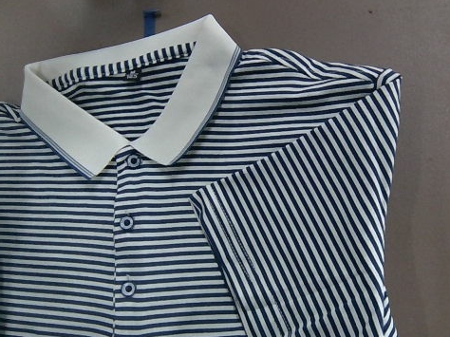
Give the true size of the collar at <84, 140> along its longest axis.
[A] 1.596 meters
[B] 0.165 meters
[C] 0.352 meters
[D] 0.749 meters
B
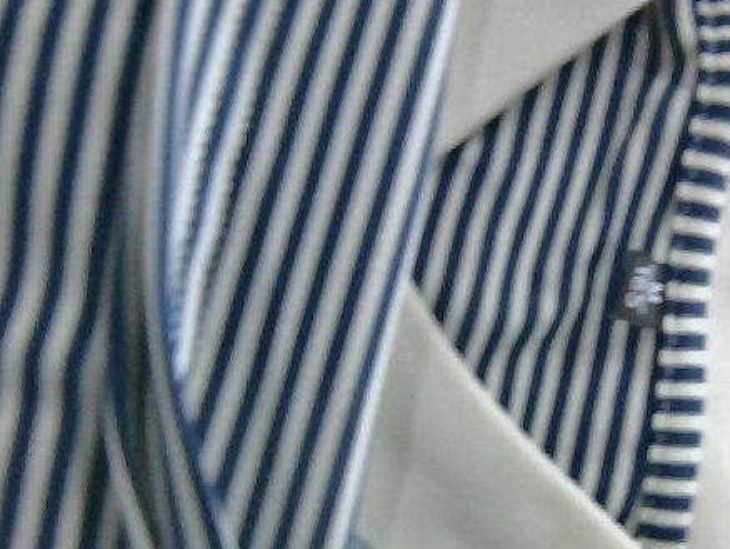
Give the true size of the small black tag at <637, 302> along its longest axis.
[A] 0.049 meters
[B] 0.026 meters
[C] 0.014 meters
C
